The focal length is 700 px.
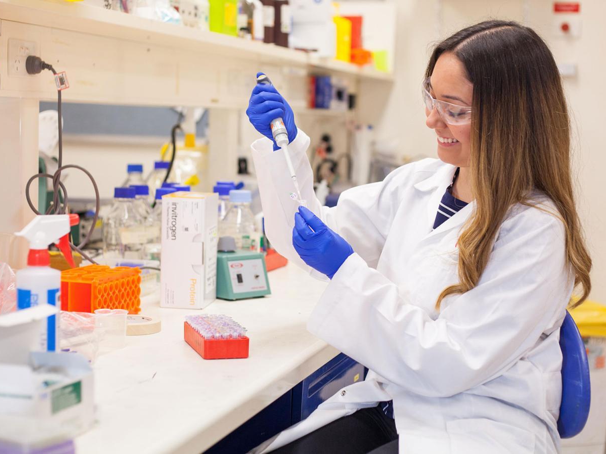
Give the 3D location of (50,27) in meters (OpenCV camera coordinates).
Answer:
(-0.63, -0.50, 1.77)

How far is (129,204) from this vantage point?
2.15 meters

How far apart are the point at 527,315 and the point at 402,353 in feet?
0.80

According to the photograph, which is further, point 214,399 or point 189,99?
point 189,99

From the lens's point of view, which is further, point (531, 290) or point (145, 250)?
point (145, 250)

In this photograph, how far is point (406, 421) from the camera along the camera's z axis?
1356 mm

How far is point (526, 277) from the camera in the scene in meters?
1.31

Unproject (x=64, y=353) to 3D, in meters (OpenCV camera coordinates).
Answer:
(-0.34, 0.18, 1.01)

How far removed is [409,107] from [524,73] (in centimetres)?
223

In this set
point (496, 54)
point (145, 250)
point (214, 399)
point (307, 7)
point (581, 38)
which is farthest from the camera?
point (581, 38)

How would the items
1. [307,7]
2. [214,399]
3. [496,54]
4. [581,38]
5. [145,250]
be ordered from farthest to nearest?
[581,38] > [307,7] > [145,250] > [496,54] > [214,399]

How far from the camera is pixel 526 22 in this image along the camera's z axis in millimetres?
3290

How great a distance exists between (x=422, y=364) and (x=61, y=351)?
2.12 feet

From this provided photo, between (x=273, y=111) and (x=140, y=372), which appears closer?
(x=140, y=372)

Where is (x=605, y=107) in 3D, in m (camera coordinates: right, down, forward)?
(1.39, -0.55, 3.20)

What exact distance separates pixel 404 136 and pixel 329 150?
0.42 meters

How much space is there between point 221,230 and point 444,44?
0.94 metres

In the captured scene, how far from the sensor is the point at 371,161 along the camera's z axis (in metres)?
3.68

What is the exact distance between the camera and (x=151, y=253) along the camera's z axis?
2.11 meters

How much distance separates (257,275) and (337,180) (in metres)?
1.87

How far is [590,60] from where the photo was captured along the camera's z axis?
3210 mm

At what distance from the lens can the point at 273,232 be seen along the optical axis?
1.77 meters

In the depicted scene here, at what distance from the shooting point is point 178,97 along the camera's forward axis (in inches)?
92.8
